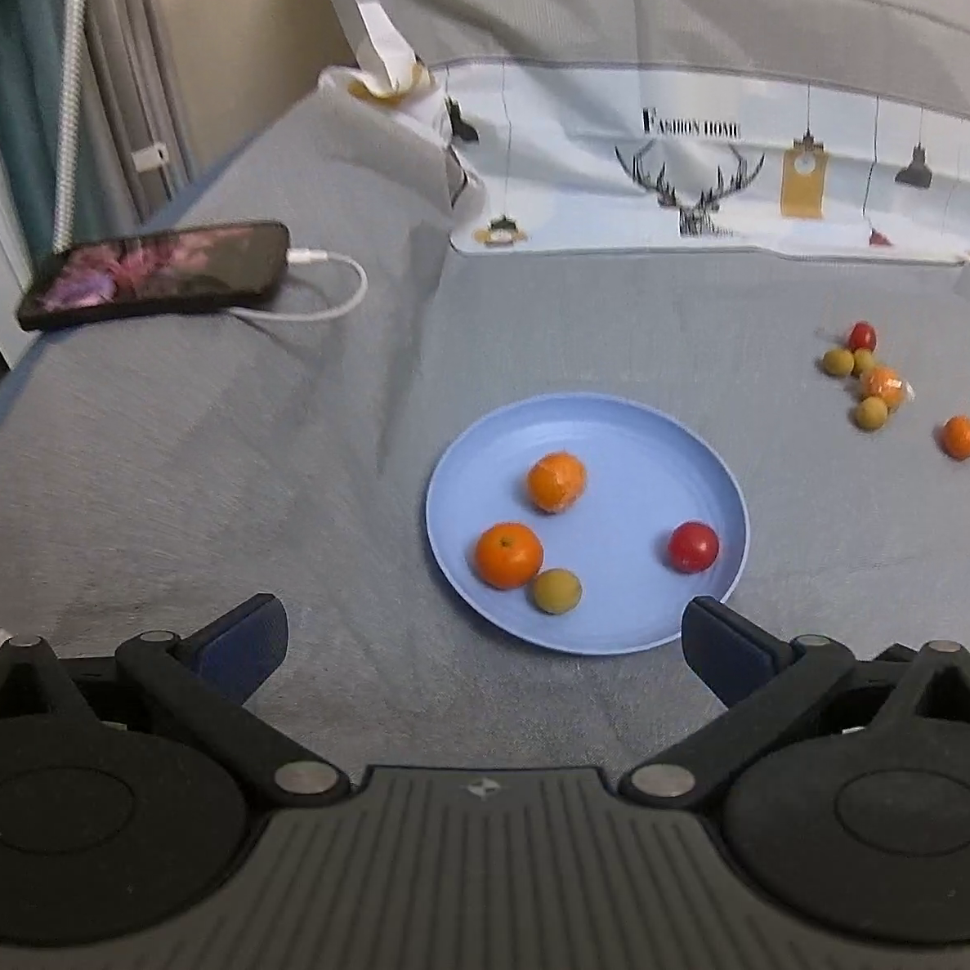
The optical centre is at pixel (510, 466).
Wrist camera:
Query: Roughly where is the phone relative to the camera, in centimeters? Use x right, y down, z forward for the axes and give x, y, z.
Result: (-18.1, -9.7, 28.5)
